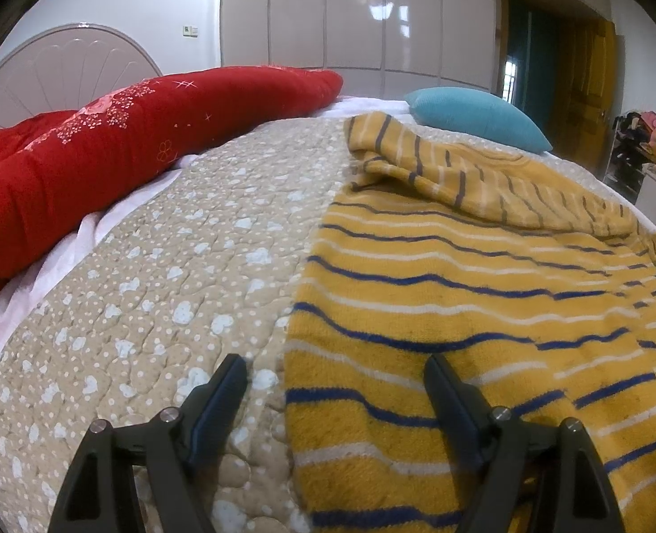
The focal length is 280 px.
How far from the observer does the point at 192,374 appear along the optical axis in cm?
10.6

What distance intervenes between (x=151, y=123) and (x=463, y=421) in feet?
1.443

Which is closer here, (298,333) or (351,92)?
(298,333)

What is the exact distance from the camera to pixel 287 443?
0.277 ft

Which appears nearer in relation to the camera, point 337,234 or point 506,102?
point 337,234

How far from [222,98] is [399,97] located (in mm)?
1835

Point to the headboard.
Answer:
(62, 82)

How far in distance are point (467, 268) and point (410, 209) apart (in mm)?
83

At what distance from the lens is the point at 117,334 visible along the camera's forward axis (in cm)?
11.8

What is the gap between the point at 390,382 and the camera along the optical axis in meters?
0.104

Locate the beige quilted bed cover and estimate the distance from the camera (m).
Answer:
(170, 270), 0.166 m

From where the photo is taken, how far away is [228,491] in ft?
0.216

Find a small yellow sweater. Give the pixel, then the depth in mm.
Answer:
(451, 306), 132 mm

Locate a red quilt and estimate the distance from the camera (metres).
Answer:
(116, 154), 0.252 metres

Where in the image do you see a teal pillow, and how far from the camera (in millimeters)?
[478,114], 577 millimeters

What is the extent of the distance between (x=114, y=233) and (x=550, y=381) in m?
0.344

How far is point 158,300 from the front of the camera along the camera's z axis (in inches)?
5.67

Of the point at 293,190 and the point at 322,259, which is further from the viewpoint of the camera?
the point at 293,190

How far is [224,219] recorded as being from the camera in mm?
221

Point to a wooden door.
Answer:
[585, 82]

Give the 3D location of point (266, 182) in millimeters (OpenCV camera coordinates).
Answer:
(-65, -89, 277)

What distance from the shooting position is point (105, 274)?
0.527 feet

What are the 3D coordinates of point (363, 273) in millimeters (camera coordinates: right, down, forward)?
(20, 4, 158)
